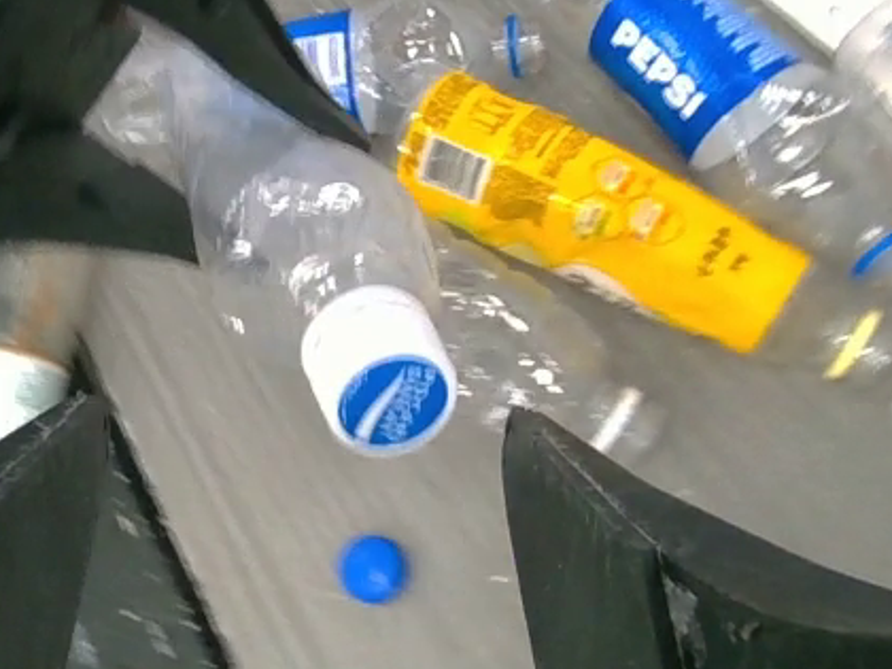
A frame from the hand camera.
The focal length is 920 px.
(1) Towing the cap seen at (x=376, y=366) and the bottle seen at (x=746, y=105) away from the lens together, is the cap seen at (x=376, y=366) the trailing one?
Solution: yes
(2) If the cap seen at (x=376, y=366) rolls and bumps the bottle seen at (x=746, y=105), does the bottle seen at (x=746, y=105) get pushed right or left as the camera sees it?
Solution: right
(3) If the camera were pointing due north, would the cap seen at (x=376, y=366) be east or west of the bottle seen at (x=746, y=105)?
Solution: west
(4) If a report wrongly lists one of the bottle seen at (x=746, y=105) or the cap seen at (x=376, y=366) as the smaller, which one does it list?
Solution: the bottle
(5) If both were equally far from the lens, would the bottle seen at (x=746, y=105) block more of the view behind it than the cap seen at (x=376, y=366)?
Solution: yes
